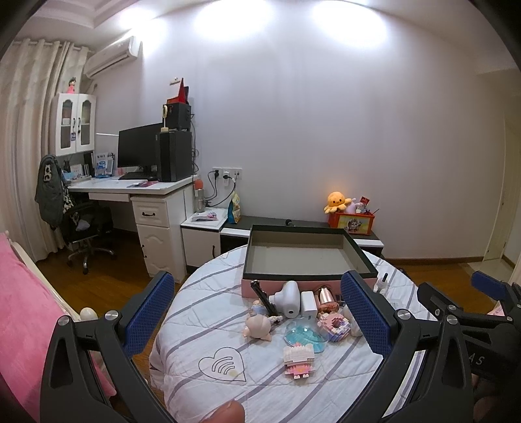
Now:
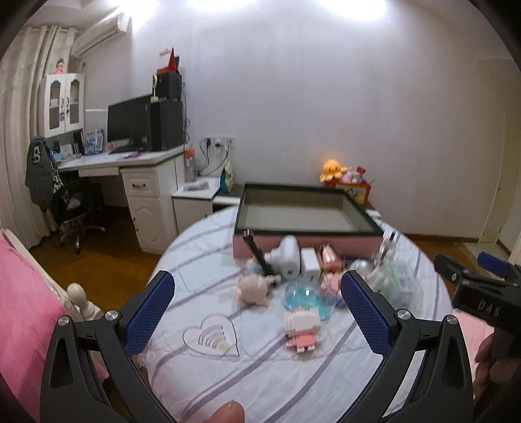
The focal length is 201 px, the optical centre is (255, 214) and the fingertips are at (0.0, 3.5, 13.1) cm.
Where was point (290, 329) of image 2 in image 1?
[289, 361]
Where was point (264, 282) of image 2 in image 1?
[268, 321]
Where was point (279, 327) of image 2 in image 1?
[280, 358]
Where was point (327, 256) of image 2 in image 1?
[324, 297]
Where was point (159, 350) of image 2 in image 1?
[177, 375]
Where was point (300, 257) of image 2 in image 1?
[300, 299]
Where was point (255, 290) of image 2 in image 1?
[260, 328]
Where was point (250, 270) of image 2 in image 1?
[256, 311]
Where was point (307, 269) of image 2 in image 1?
[306, 310]
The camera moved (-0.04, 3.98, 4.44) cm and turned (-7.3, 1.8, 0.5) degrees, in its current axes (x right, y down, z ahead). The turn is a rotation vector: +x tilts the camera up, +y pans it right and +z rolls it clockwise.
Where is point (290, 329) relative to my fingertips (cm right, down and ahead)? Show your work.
Match in image 1: (289, 361)
Lens distortion: too large to triangulate
Estimated depth ~ 19.5 cm
Right of the camera ~ 3.9 cm
Down from the camera ~ 12.9 cm
Offset = (right, down, depth) - fingertips = (3.9, 12.9, 19.5) - (0.0, 3.5, 13.1) = (3.9, 9.4, 6.4) cm
Would closing now pinch that exact spot? no
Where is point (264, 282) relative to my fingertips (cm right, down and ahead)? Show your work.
Match in image 1: (268, 321)
Lens distortion: too large to triangulate
Estimated depth ~ 25.7 cm
Right of the camera ~ 1.1 cm
Down from the camera ~ 9.0 cm
Offset = (right, down, depth) - fingertips = (1.1, 9.0, 25.7) - (0.0, 3.5, 13.1) = (1.1, 5.5, 12.6) cm
Would closing now pinch that exact spot? no
